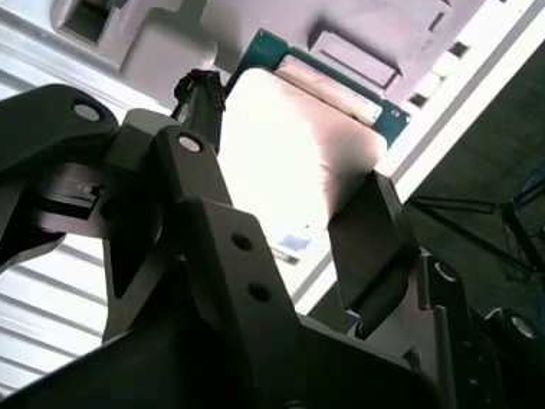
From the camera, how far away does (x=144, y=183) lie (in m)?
0.109

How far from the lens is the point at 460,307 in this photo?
0.367 feet

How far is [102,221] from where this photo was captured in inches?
4.35

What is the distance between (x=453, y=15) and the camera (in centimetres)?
33.3

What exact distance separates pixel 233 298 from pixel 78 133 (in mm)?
44

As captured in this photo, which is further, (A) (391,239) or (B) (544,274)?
(B) (544,274)

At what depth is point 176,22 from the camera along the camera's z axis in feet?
0.667

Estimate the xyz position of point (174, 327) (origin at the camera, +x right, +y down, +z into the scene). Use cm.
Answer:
(-1.4, 1.7, 7.9)

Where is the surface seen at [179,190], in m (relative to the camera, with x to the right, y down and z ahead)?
(-0.016, -0.002, 0.097)

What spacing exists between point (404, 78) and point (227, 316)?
310 millimetres

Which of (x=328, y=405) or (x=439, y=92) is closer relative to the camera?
(x=328, y=405)

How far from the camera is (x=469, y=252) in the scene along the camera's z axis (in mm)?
1514

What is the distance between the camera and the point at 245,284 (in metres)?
0.080

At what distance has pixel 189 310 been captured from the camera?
8.3 cm

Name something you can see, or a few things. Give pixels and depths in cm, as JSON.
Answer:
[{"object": "cpu", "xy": [295, 141], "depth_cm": 14.8}]

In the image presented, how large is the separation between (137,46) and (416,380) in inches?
6.17

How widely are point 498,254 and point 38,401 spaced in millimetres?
1210

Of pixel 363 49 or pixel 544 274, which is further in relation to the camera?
pixel 544 274
